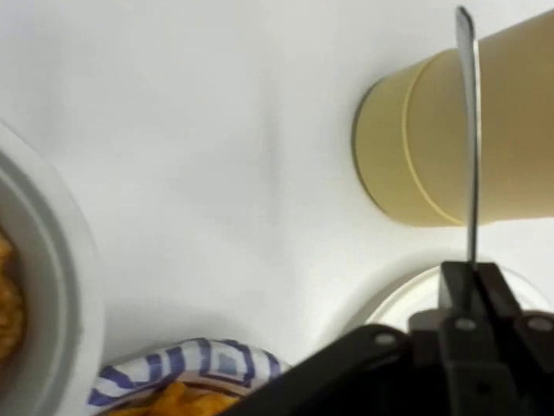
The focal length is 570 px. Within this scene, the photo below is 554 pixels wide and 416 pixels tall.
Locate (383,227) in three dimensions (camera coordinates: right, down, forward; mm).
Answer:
(63, 11, 331)

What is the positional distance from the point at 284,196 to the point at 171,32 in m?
0.094

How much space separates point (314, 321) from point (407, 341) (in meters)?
0.193

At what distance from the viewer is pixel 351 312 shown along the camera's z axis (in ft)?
1.044

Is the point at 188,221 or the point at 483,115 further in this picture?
the point at 188,221

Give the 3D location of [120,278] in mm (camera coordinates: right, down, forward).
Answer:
(-68, 31, 265)

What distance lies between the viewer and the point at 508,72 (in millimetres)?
223

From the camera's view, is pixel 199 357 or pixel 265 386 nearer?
pixel 265 386

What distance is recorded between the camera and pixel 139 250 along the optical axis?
269 mm

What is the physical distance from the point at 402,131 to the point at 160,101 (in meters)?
0.115

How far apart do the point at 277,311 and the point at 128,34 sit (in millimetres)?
148

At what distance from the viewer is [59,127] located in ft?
0.845

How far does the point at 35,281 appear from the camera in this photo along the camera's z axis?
21.3 cm

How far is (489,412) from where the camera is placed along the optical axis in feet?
0.282

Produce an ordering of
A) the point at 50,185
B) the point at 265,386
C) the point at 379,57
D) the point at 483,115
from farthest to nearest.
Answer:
1. the point at 379,57
2. the point at 483,115
3. the point at 50,185
4. the point at 265,386

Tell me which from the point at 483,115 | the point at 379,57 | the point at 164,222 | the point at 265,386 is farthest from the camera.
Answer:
the point at 379,57

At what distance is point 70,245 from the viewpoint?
19.8cm

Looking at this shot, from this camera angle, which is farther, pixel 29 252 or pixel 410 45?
pixel 410 45

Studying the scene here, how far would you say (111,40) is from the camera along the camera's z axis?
10.56 inches

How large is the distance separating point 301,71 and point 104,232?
0.427ft

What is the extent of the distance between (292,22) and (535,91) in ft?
0.473

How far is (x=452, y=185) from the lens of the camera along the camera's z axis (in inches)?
10.45

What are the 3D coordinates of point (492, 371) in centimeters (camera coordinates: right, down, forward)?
(3.8, 2.9, 9.7)
